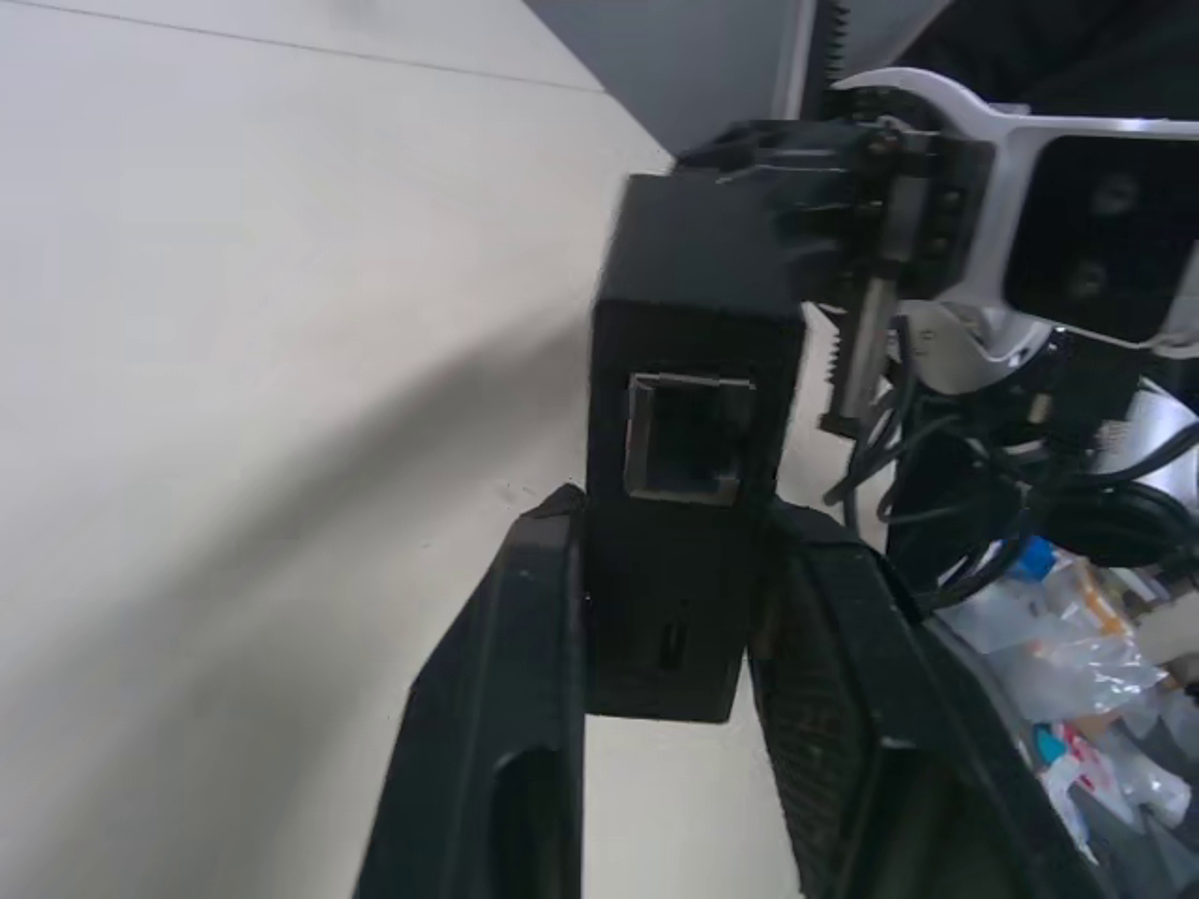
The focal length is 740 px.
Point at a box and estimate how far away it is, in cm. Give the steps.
Position in the image: (684, 471)
Endpoints: (590, 444), (781, 451)
Size in pixels = sqrt((781 - 590)^2 + (451 - 444)^2) = 191 px
Real size: about 2.0 cm
Depth = focal length * real size / size in pixels = 740 * 2.0 / 191 = 7.7 cm
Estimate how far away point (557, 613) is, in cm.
6.9
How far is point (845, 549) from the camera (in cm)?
7.5
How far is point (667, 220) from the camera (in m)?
0.091
